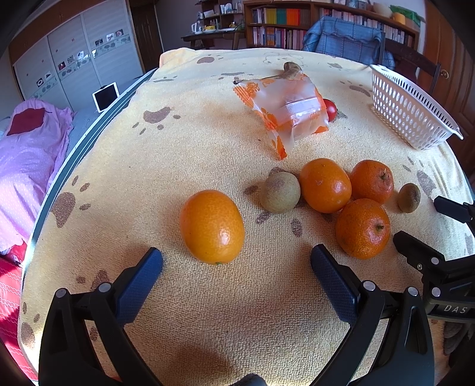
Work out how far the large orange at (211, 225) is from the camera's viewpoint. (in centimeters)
Roughly 9.1 cm.

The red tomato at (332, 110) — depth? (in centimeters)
Close to 17.3 cm.

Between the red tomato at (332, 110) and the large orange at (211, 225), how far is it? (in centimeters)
18.7 cm or so.

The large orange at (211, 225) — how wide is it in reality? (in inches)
Approximately 1.4 in.

